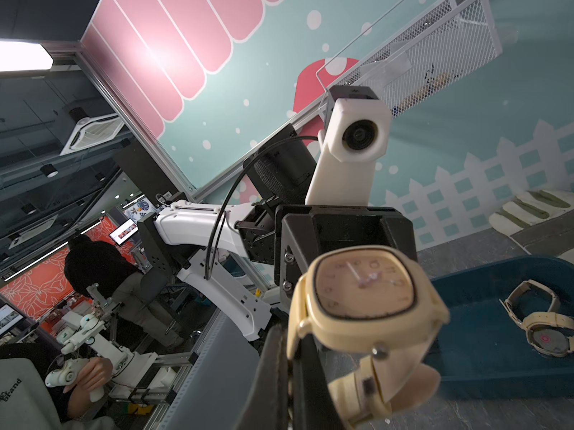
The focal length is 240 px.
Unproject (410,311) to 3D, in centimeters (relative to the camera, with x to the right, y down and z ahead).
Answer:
(3.4, 2.4, 6.6)

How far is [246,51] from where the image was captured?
555 millimetres

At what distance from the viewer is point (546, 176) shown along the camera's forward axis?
0.501m

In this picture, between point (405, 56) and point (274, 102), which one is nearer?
point (405, 56)

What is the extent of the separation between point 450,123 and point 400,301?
57.3cm

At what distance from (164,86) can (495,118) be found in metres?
0.798

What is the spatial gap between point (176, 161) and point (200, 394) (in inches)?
25.62

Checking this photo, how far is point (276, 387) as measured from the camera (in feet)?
0.216

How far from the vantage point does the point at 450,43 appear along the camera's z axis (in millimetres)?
325

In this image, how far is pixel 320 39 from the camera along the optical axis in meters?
0.501

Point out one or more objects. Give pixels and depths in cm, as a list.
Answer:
- spare watch (544,328): 33.1 cm

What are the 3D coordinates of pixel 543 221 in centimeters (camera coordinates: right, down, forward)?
(49.1, 1.1, 45.9)

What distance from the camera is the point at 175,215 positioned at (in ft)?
1.277

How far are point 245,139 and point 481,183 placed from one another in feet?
1.917

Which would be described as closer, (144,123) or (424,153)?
(424,153)

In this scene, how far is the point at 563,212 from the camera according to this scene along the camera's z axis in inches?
17.68

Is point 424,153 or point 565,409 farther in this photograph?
point 424,153

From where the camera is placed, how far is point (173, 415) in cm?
69.7
